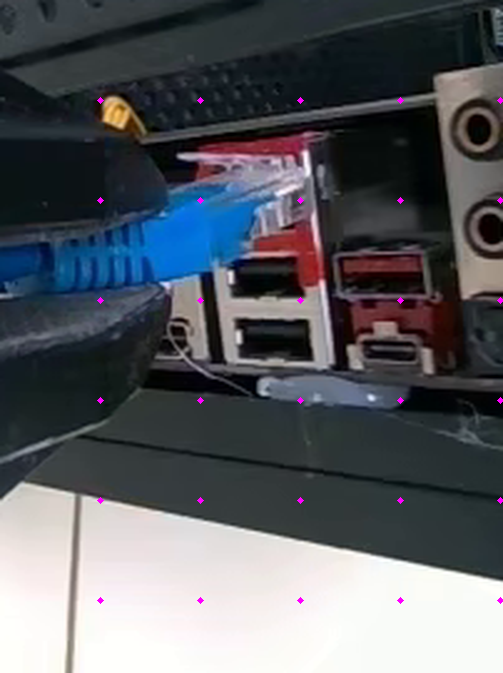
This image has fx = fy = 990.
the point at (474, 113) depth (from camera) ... 11 cm
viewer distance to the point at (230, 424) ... 14 cm
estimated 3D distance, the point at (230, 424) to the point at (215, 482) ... 1 cm
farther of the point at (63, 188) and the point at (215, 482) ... the point at (215, 482)
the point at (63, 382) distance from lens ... 7 cm
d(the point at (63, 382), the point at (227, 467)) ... 7 cm
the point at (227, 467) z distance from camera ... 14 cm
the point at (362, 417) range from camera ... 13 cm
